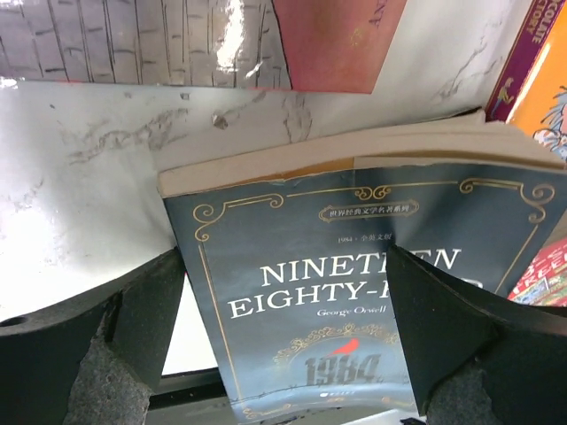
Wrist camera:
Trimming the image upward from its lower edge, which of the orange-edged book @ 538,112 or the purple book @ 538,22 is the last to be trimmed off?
The purple book.
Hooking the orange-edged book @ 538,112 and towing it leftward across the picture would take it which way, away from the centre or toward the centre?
Toward the centre.
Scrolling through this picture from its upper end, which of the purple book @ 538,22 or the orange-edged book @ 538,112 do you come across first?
The purple book.
